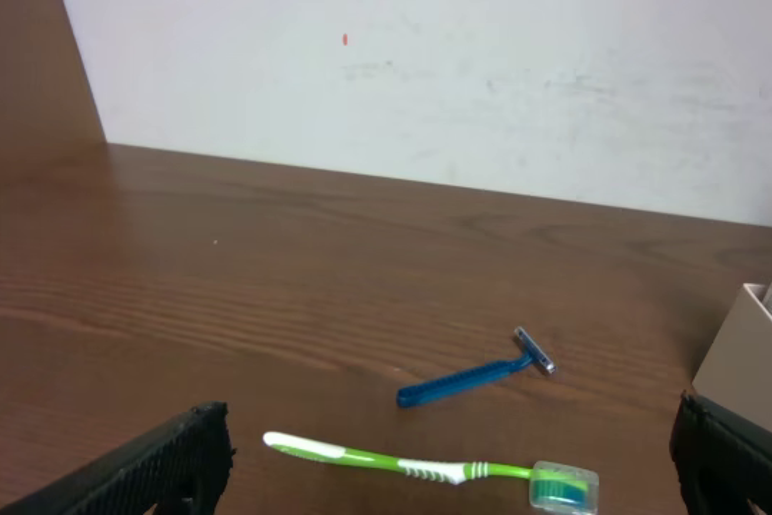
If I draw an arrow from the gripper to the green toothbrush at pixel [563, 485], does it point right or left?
right
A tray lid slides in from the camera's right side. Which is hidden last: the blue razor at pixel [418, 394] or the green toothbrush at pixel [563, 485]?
the blue razor
